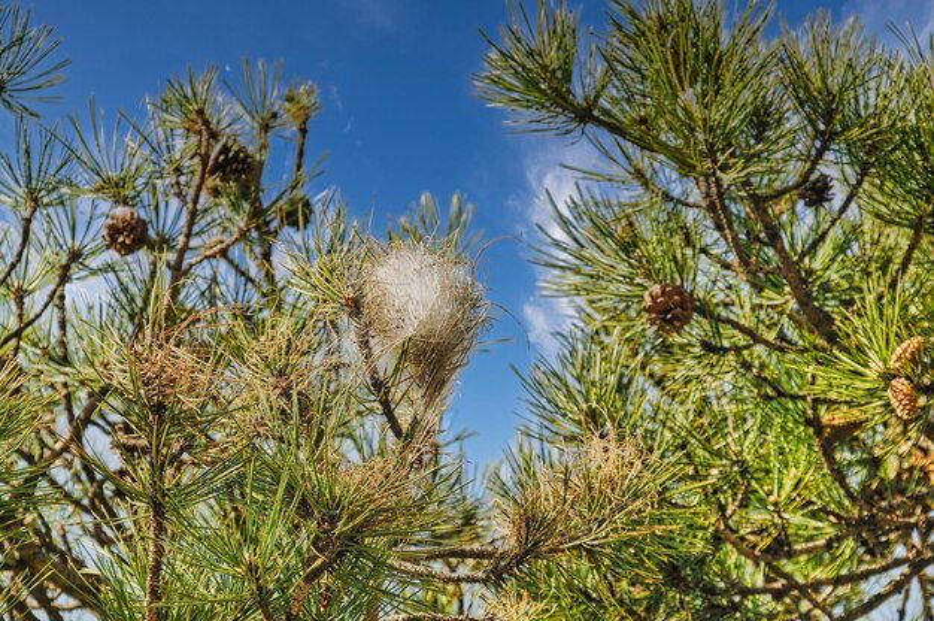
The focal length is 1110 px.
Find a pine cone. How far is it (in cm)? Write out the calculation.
Position in the image: (230, 167)
Endpoints: (211, 196), (245, 147)
Size in pixels = √((245 − 211)² + (196 − 147)²) = 60 px
Real size ≈ 6.2 cm
Distance from the camera = focal length × real size ÷ size in pixels = 1110 × 6.2 ÷ 60 = 114.7 cm
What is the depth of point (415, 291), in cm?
78.5
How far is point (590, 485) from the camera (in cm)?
84.9
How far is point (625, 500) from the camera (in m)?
0.844
